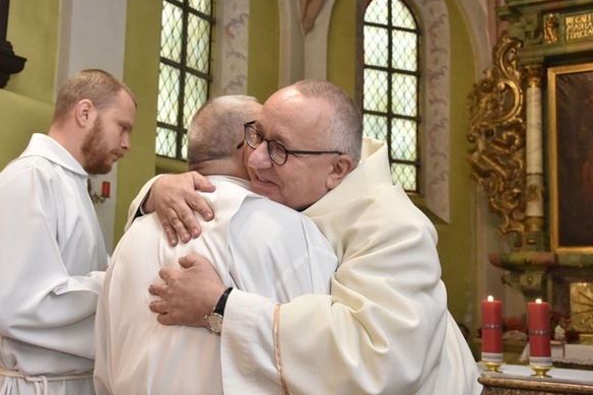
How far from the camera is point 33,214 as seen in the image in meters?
2.66

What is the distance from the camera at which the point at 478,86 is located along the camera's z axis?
393 inches

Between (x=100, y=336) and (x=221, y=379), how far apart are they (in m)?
0.45

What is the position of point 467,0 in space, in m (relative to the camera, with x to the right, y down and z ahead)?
(2.38, -2.74, 11.29)

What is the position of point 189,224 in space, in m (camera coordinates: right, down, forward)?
(-0.24, 0.06, 1.82)

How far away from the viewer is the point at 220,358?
67.3 inches

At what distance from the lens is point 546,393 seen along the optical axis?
5.92ft

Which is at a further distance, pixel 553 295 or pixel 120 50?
pixel 553 295

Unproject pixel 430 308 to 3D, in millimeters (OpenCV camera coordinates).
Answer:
(286, 238, 1743)

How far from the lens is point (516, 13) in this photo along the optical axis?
31.9 ft

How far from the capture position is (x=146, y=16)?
300 inches

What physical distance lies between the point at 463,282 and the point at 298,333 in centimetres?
939

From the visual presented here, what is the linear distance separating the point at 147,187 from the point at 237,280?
0.52 m

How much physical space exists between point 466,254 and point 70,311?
28.9 feet

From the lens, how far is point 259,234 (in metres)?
1.76

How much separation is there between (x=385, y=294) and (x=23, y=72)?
5.02 m

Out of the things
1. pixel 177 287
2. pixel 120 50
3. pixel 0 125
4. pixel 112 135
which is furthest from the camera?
pixel 120 50

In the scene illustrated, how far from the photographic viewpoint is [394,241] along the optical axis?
1792 mm

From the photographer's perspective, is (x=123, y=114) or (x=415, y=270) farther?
(x=123, y=114)

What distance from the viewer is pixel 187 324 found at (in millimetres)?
1731

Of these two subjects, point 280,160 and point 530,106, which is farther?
point 530,106

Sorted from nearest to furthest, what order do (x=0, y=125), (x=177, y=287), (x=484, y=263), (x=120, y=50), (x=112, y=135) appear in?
(x=177, y=287)
(x=112, y=135)
(x=0, y=125)
(x=120, y=50)
(x=484, y=263)

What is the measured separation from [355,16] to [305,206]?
29.8 feet
